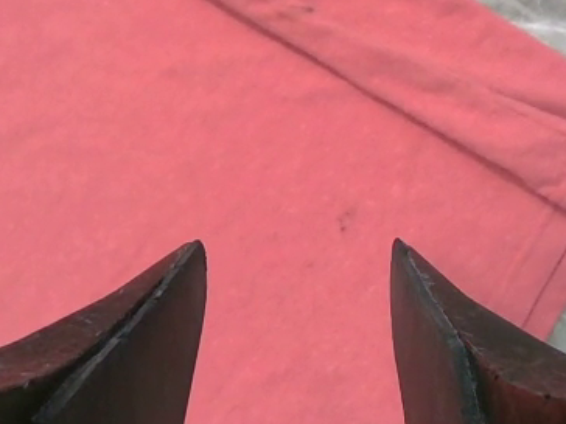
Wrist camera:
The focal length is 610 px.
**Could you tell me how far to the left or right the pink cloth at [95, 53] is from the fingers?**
Left: 11.6 cm.

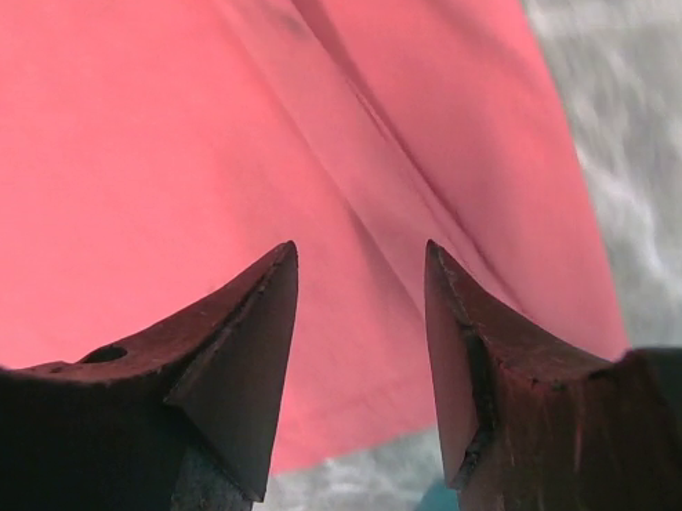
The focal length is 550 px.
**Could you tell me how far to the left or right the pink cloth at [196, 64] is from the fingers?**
Left: 4.8 cm.

